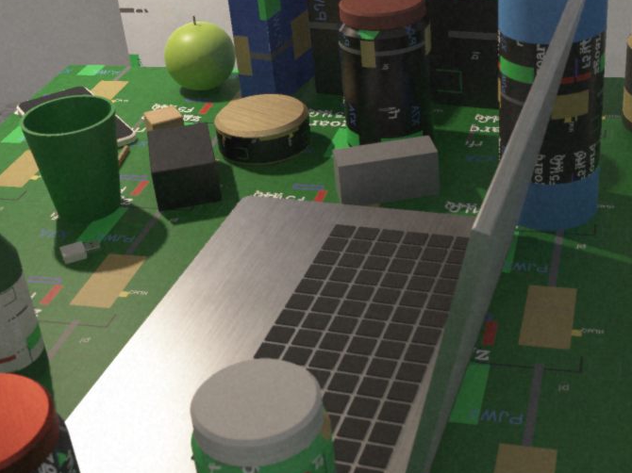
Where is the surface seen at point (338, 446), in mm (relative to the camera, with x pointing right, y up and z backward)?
(13, -120, -602)

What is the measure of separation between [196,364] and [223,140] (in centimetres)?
30.5

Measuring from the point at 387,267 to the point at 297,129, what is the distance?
0.22 m

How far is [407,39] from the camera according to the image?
86.0 cm

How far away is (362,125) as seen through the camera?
2.972 ft

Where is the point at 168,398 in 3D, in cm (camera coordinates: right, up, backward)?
(-9.1, -10.0, -65.5)

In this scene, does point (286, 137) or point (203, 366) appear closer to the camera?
point (203, 366)

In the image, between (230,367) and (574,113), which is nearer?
(230,367)

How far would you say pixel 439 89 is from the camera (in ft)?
3.29

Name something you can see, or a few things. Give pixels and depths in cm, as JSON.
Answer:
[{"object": "can", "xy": [263, 130], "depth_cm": 91.7}, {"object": "box", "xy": [183, 167], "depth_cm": 86.6}, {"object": "block", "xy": [386, 171], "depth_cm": 84.6}]

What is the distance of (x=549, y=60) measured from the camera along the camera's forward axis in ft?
1.82

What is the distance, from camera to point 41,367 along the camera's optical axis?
2.310 ft

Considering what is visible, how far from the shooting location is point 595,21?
0.72 m

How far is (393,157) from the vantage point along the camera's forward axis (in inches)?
33.12

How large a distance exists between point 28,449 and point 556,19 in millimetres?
461

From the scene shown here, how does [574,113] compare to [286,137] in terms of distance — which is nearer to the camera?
[574,113]

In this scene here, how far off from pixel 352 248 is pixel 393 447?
214 mm

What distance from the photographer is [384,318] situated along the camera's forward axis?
70.3 cm
